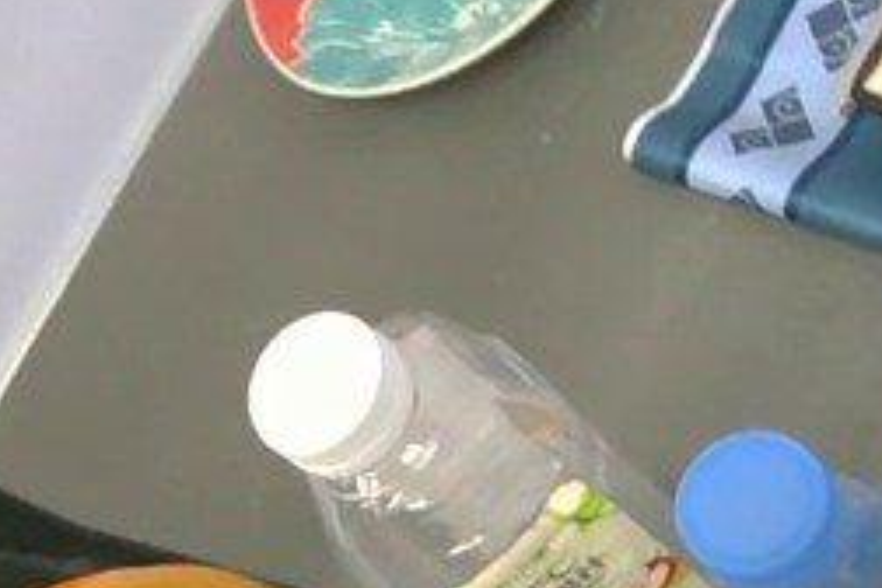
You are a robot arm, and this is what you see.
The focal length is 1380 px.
Query: Compared with the white cap seen at (330,379), is the bottle seen at (470,502) the object that calls for a wider grip from the robot hand?
Result: yes
Query: If pixels are streamed from the bottom row upward, does the white cap seen at (330,379) arrive before the bottle seen at (470,502)?
Result: no
Query: Suppose each object is pasted where the other one was. Is the white cap seen at (330,379) now to the left or right of the bottle seen at (470,502)?
Result: right
Query: If you wanted to hide one of these under the other, which would go underneath, the white cap seen at (330,379) or the bottle seen at (470,502)?
Result: the white cap
Query: If a pointer moved straight across the picture from left to right, would it pass the white cap seen at (330,379) before the bottle seen at (470,502)?
Result: yes
Query: Cutting away the image from the top down, is the white cap seen at (330,379) gone before the bottle seen at (470,502)?
Result: yes
